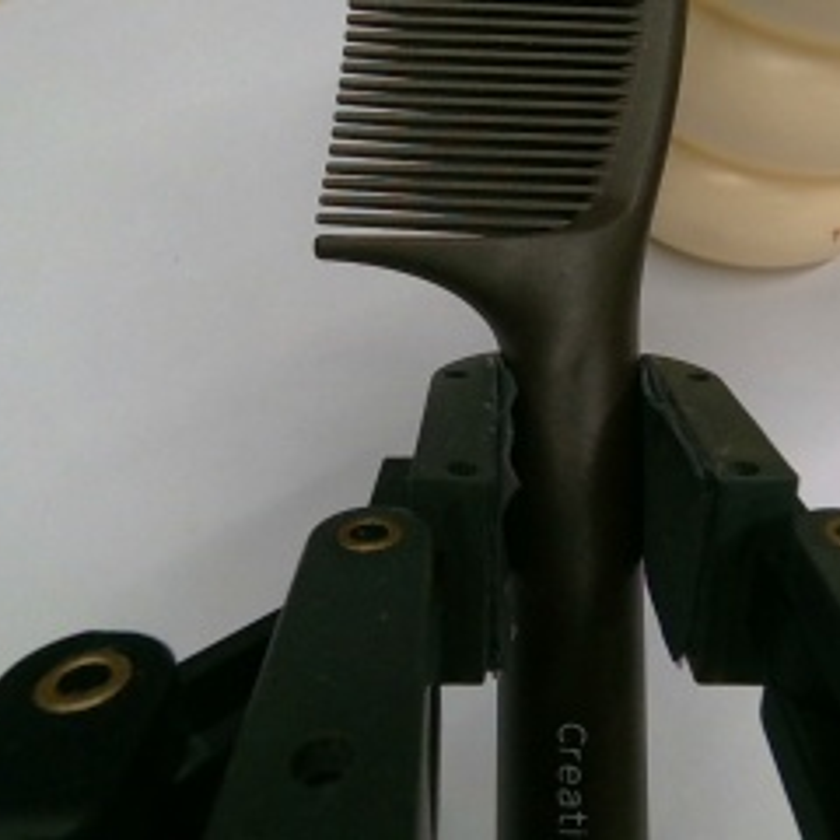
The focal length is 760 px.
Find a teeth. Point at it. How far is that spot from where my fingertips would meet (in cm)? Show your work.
Where the fingertips would meet: at (586, 433), depth ≈ 11.2 cm
Teeth: at (484, 82), depth ≈ 9.8 cm
Forward = object depth - fingertip depth = 9.8 - 11.2 = -1.4 cm
Right of the fingertips ≈ -1.4 cm
Down from the fingertips ≈ -4.6 cm
Total distance = √(forward² + right² + down²) = √((-1.4)² + (-1.4)² + (-4.6)²) = 5.0 cm
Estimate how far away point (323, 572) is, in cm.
6.6
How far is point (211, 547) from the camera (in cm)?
15.7
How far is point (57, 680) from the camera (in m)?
0.059
